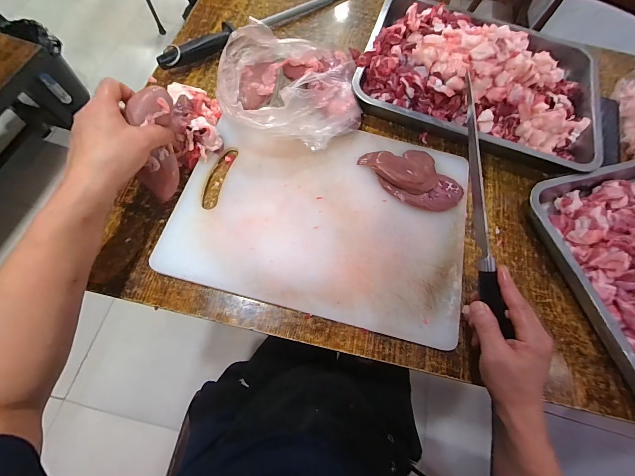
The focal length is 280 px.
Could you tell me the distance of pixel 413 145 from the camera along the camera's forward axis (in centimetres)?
45.0

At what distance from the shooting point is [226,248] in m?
0.36

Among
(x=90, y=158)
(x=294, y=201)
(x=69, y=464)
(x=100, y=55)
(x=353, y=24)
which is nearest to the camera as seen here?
(x=90, y=158)

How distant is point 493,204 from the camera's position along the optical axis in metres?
0.43

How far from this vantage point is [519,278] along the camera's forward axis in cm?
39.4

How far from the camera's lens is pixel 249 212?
384 millimetres

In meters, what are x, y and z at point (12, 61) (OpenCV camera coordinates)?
(-0.964, -0.559, 0.891)

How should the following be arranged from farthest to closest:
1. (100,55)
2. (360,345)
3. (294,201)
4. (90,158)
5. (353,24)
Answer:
1. (100,55)
2. (353,24)
3. (294,201)
4. (360,345)
5. (90,158)

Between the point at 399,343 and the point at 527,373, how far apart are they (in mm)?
127

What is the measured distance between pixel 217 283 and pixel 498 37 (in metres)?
0.52

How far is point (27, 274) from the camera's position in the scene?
242mm

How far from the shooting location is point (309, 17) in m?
0.55

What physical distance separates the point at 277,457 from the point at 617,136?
0.73 m

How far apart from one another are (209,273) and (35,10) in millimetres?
2051

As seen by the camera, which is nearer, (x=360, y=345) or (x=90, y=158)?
(x=90, y=158)

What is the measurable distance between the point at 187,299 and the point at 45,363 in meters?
0.13

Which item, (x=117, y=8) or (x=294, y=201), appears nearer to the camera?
(x=294, y=201)

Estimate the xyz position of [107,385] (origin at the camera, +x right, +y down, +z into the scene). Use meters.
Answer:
(-0.691, 0.487, 0.929)

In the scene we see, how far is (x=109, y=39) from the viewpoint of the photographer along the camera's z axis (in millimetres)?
1443

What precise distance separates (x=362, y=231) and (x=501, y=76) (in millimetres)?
312

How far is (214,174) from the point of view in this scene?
40.8cm

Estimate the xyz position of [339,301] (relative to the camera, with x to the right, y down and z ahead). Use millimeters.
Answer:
(27, 78, 346)

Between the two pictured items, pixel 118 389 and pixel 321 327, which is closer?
pixel 321 327
